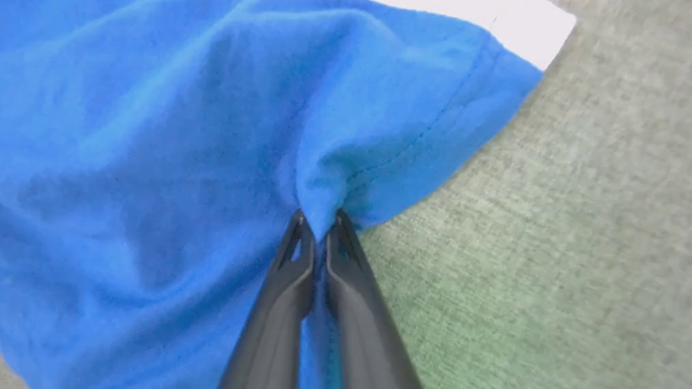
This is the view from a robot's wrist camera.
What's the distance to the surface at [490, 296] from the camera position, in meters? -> 0.107 meters
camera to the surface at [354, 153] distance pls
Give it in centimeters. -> 9.3 centimeters
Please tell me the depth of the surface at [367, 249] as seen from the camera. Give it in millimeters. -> 110 millimeters
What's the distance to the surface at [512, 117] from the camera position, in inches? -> 4.1 inches
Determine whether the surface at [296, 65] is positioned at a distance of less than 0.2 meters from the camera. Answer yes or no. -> yes
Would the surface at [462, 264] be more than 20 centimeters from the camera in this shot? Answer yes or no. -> no
